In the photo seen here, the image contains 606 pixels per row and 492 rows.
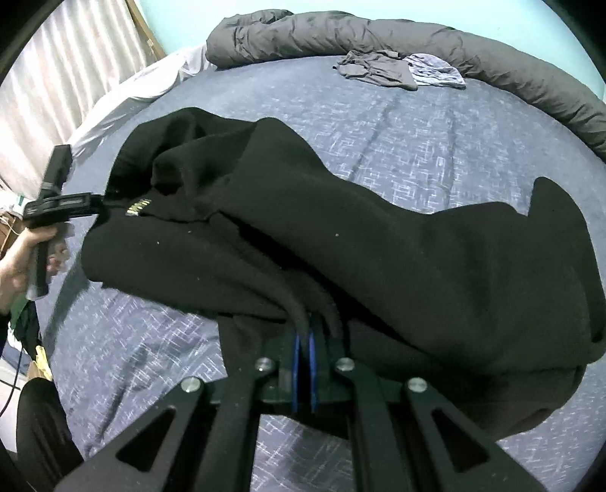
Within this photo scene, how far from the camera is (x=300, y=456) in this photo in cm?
12.0

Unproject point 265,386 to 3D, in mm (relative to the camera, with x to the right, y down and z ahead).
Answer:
(-13, 44, 72)

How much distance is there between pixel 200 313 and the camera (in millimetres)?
189

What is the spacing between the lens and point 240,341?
0.515 ft

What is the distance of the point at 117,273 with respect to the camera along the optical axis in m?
0.197

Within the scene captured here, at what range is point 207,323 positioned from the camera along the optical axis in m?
0.184

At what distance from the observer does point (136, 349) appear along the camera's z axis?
0.175 metres

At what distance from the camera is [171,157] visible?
198 millimetres

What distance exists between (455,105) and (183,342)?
0.564m

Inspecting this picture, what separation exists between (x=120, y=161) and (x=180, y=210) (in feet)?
0.483

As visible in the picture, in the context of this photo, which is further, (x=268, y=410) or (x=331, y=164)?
(x=331, y=164)

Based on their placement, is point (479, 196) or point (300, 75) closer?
point (479, 196)

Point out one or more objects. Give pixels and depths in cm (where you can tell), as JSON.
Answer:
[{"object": "black hoodie", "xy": [340, 228]}, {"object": "white sheet", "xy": [151, 83]}, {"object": "curtain", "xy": [57, 76]}, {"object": "rolled dark grey duvet", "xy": [454, 45]}, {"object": "blue patterned bedspread", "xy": [436, 152], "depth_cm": 23.4}]

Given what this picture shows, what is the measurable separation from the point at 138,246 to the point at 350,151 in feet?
0.844

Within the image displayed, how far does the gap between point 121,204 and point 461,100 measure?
2.122 feet

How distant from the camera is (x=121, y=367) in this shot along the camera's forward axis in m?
0.163

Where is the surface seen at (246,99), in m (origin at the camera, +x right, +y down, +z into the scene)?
(-0.120, -0.349, 0.408)

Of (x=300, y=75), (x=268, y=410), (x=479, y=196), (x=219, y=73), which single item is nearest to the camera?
(x=268, y=410)
